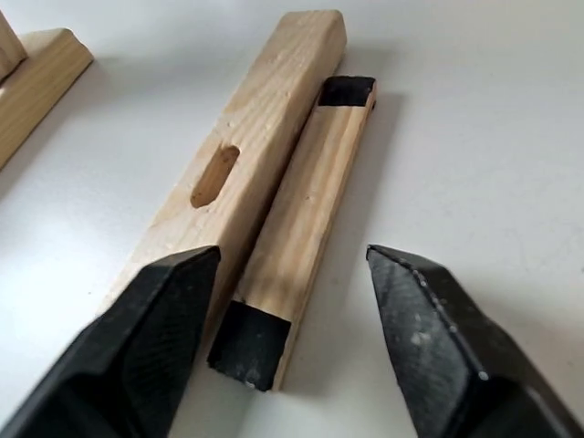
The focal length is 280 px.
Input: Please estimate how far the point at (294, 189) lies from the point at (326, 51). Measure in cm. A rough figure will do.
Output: 8 centimeters
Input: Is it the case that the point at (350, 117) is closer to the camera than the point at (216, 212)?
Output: no
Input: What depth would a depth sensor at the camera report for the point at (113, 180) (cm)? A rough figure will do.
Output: 15 centimeters
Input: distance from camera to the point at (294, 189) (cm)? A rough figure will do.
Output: 11 centimeters
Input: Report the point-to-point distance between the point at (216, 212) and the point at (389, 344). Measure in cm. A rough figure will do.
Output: 7 centimeters
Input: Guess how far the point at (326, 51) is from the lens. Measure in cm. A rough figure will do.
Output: 13 centimeters
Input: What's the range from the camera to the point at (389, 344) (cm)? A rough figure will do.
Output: 8 centimeters
